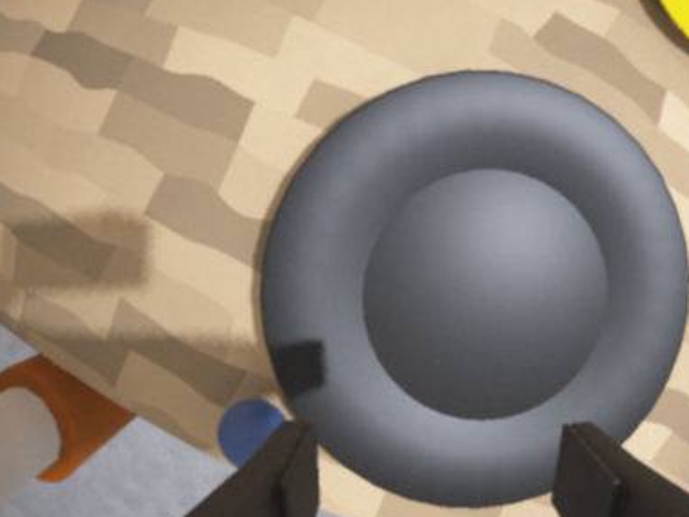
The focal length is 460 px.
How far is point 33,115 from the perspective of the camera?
0.876 ft

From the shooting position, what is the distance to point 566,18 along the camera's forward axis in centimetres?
24.0

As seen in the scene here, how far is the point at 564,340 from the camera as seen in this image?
9.77 inches

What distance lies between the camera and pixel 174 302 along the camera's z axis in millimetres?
267

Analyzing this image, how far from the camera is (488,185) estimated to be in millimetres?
246

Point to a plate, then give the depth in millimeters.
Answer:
[472,286], 250 millimeters

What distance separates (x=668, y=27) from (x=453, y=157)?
18.9 cm

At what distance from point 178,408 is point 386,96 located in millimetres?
222

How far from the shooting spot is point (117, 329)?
27.1 cm

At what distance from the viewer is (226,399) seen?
269mm

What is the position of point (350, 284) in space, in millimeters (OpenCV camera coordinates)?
(3, 14, 253)

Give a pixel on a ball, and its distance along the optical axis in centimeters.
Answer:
(246,428), 22.8 centimeters

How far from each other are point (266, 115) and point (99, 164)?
0.370 feet

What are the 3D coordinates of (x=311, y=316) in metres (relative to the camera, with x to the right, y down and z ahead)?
(-0.018, 0.031, 0.249)

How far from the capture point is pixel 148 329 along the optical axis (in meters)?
0.269
